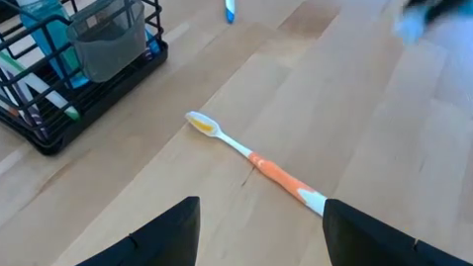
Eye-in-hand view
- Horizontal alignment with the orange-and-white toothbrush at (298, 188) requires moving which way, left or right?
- Right.
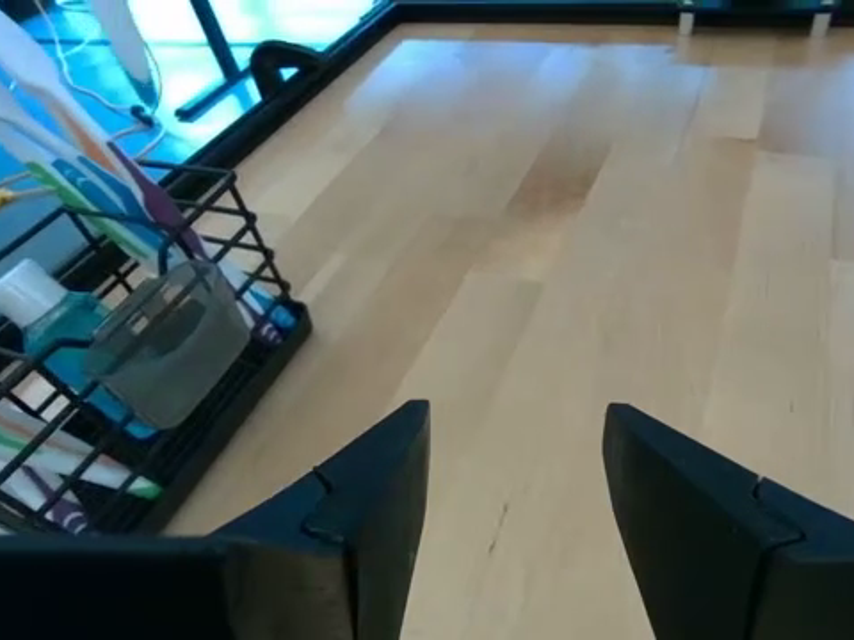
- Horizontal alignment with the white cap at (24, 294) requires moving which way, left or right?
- Left.
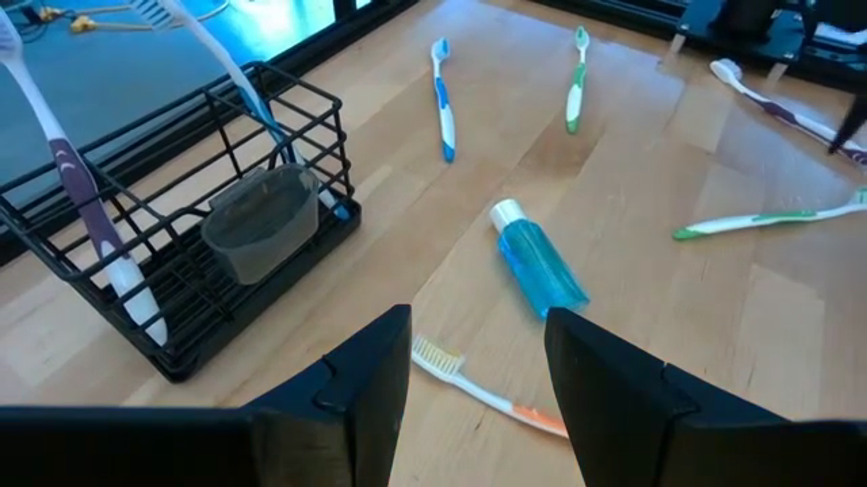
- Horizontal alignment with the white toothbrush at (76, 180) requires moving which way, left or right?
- Left.
